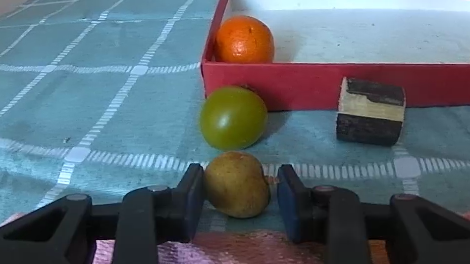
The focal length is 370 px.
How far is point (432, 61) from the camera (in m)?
0.267
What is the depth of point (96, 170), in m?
0.182
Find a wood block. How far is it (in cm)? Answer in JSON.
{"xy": [371, 110], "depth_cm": 17.7}
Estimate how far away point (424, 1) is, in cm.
35.9
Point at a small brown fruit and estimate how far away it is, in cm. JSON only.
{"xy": [236, 188], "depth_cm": 13.8}
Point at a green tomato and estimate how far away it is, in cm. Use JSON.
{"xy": [234, 114], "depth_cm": 18.1}
